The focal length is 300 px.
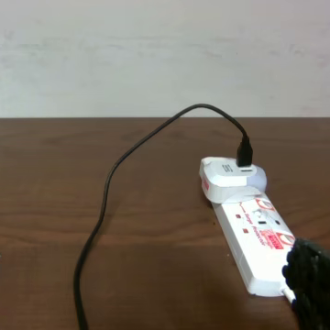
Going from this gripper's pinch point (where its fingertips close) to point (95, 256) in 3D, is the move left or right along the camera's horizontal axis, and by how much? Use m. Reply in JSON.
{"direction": "left", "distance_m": 0.061}

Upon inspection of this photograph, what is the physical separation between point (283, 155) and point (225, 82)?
0.189 meters

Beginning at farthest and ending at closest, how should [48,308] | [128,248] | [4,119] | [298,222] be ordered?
[4,119] > [298,222] > [128,248] > [48,308]

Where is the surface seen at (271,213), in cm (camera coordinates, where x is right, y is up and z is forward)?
(11.5, -5.4, 34.3)

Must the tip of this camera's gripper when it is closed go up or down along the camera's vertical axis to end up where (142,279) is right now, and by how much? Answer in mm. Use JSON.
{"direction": "down", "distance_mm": 75}

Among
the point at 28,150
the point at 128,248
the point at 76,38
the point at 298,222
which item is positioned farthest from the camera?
the point at 76,38

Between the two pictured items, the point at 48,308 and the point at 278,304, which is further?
the point at 278,304

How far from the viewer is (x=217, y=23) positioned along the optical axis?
21.56 inches

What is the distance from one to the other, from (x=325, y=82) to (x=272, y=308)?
1.702 ft

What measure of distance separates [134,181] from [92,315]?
7.96 inches

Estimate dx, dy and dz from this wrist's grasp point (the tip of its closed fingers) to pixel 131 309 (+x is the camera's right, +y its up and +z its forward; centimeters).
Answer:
(-1.8, -9.2, 16.3)

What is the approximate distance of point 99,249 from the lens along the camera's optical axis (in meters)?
0.310

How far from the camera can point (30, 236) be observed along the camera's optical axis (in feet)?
1.040

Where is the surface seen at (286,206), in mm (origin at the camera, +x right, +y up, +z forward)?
(153, -53, 400)

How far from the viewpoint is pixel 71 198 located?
0.379 metres

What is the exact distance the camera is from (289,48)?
59.0 centimetres

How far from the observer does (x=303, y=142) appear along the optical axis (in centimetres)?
56.3

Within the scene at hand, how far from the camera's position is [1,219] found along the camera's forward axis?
13.19 inches

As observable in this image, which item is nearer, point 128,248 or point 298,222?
point 128,248

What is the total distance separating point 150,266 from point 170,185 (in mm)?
144

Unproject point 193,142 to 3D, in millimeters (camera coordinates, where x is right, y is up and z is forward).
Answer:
(47, 40, 534)

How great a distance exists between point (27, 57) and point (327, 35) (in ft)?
1.847

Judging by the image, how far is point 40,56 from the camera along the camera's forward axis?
0.529m

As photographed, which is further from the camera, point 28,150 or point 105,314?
point 28,150

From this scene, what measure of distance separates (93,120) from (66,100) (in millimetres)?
68

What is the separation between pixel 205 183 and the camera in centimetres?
37.7

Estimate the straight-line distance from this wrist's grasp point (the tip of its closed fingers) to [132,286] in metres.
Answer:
0.200
